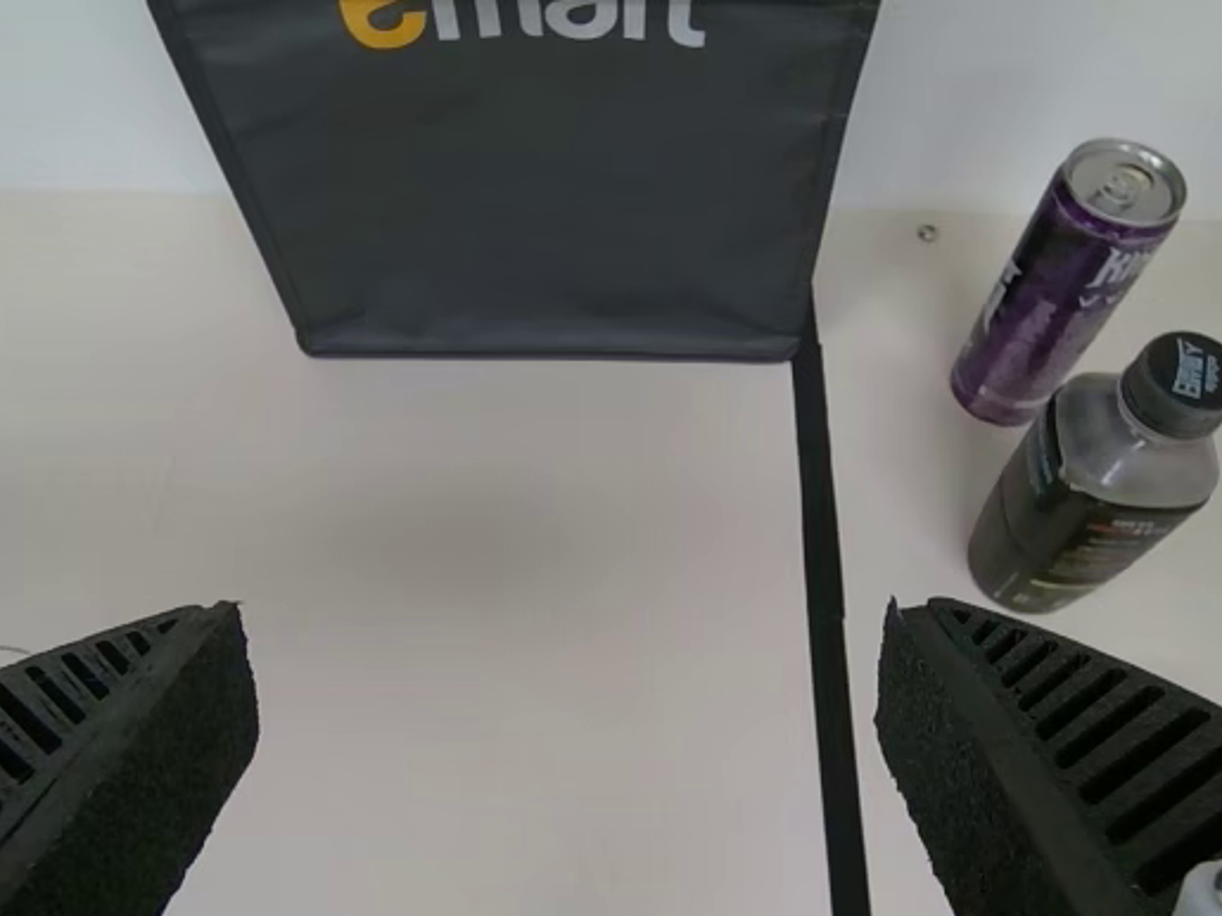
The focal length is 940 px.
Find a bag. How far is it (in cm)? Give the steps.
Pixel: (466, 176)
Edges: (228, 180), (831, 180)
Size in the image = 831 − 228 = 603 px
Real size ≈ 28.8 cm
Distance from the camera = focal length × real size / size in the image = 940 × 28.8 / 603 = 44.9 cm
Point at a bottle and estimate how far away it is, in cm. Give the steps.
Pixel: (1114, 463)
Edges: (1048, 402), (1163, 538)
Size in the image = √((1163 − 1048)² + (538 − 402)²) = 178 px
Real size ≈ 7.6 cm
Distance from the camera = focal length × real size / size in the image = 940 × 7.6 / 178 = 40.1 cm
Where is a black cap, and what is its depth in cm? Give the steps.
Pixel: (1182, 385)
Edges: (1147, 424), (1221, 344)
Size in the image = √((1221 − 1147)² + (424 − 344)²) = 109 px
Real size ≈ 4.2 cm
Distance from the camera = focal length × real size / size in the image = 940 × 4.2 / 109 = 36.2 cm
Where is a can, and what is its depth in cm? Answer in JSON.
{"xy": [1114, 200], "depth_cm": 40.7}
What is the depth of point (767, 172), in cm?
44.9
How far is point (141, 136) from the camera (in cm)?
56.6
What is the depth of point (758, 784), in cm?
44.2
